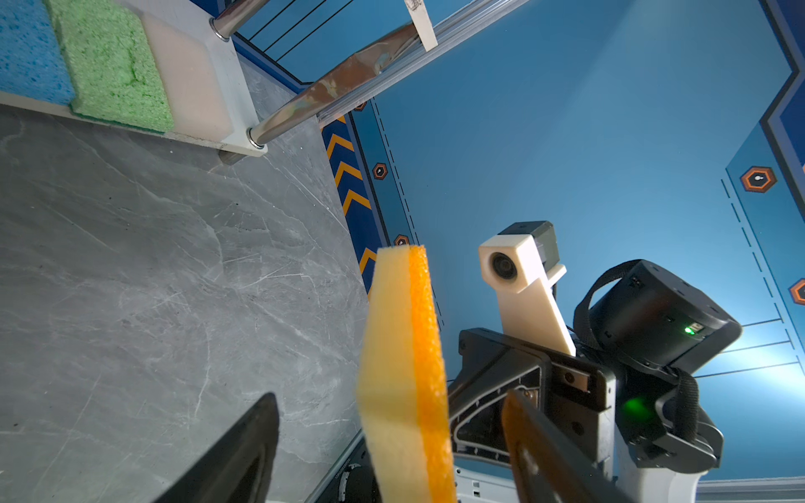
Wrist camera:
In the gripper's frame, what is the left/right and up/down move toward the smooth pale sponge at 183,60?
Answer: 23.0 cm left and 12.1 cm up
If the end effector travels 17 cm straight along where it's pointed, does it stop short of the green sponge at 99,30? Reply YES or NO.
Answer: YES
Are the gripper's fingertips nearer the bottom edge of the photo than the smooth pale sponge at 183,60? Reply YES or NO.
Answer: YES
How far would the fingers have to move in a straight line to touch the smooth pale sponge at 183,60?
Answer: 40.6 cm
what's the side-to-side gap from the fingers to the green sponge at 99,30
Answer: 25.8 cm left
